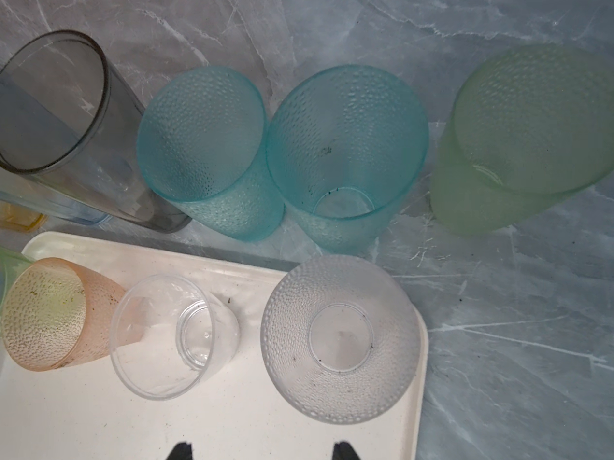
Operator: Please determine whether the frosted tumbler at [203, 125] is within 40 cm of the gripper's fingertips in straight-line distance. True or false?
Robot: True
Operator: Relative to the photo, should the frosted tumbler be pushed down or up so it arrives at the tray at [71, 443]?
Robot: Down
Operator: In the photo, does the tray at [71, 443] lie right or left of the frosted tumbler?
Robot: Left
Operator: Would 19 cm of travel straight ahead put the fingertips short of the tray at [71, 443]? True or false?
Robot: False
